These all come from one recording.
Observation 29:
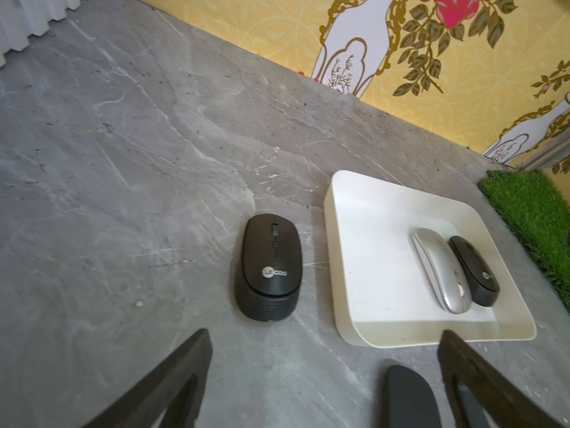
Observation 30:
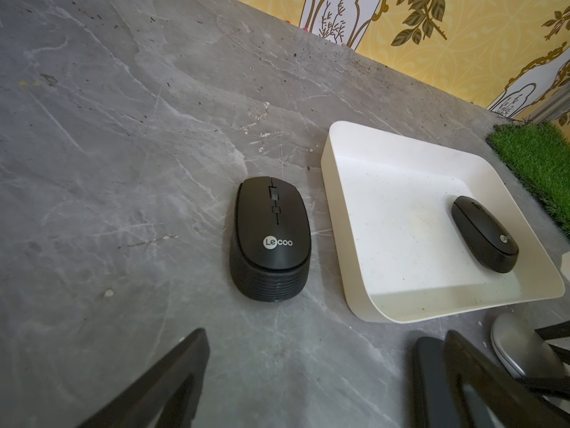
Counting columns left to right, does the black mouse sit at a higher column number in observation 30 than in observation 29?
Yes.
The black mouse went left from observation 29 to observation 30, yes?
No.
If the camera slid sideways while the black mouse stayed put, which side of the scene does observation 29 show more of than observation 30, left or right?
Right.
